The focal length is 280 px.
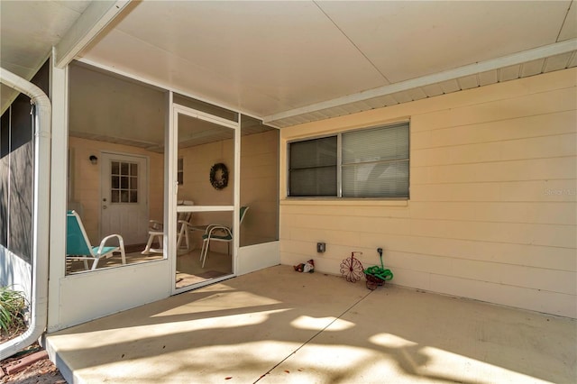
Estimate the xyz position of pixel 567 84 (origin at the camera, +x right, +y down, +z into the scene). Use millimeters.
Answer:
(2485, -959, 2512)

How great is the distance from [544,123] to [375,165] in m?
1.67

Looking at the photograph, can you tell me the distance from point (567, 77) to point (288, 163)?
3.28 meters

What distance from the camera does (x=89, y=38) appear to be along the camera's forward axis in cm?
187

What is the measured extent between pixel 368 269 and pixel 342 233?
0.63 meters

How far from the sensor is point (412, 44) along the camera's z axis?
7.59ft

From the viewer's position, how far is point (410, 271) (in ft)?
10.9

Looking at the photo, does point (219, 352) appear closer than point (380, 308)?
Yes

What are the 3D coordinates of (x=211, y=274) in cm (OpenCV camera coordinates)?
(-105, 112, 383)

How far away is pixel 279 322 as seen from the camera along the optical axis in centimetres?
243

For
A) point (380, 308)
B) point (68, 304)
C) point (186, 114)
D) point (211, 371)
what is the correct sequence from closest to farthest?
point (211, 371) < point (68, 304) < point (380, 308) < point (186, 114)

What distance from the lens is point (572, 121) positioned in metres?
2.49

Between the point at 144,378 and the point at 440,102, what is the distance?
3625 millimetres

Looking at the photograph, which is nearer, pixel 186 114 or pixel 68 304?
pixel 68 304

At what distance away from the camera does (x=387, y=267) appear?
136 inches

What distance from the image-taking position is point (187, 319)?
2469 millimetres

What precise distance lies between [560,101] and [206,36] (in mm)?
3120

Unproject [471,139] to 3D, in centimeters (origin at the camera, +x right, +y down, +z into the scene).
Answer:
(191, -55, 296)

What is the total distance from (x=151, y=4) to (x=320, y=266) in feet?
11.4

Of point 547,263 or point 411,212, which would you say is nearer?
point 547,263

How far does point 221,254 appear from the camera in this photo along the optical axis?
5.00m

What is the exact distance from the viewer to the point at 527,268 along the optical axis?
2660 millimetres

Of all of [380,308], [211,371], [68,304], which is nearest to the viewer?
[211,371]
